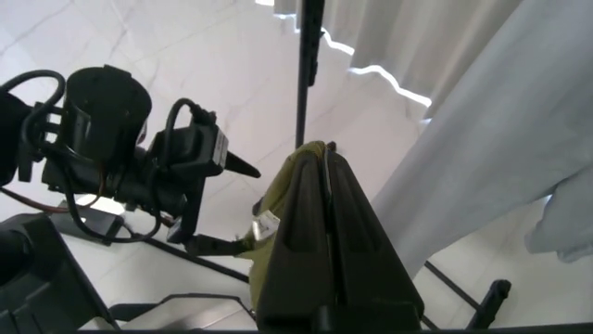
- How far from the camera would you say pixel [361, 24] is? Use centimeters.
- It's roughly 124.9 centimeters from the lens.
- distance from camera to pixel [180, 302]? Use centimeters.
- About 65.8 centimeters.
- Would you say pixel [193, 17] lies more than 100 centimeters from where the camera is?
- yes
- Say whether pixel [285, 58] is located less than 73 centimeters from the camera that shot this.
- no
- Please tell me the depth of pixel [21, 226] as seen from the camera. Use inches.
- The depth is 16.9 inches.
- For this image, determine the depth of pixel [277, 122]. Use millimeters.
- I'd estimate 1237 millimeters.
